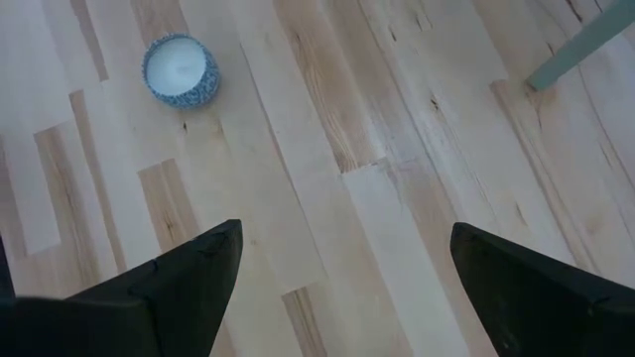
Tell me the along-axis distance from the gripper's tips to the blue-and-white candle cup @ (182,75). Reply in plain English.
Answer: In the gripper's forward direction, the gap from the tips to the blue-and-white candle cup @ (182,75) measures 197 millimetres.
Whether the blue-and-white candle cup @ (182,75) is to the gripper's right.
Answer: Nope
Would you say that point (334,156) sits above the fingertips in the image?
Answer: Yep.
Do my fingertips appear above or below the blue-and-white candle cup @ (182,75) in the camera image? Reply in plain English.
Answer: The fingertips appear below the blue-and-white candle cup @ (182,75) in the camera image.
